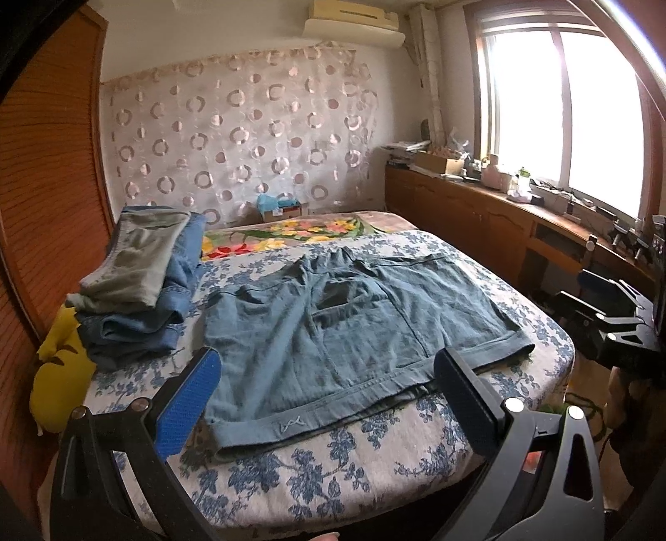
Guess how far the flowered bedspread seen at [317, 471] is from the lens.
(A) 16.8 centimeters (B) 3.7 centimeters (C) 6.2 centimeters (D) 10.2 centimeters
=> (A) 16.8 centimeters
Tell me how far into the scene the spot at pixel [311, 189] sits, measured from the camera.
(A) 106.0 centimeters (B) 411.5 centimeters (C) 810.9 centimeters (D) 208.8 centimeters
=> (D) 208.8 centimeters
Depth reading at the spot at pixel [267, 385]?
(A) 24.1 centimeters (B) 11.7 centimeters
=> (A) 24.1 centimeters
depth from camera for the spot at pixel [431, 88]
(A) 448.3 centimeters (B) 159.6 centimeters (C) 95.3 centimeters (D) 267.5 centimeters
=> (B) 159.6 centimeters
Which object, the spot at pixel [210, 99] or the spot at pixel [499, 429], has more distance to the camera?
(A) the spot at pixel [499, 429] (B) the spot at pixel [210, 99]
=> (B) the spot at pixel [210, 99]
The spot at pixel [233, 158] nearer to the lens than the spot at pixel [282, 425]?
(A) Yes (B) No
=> (B) No
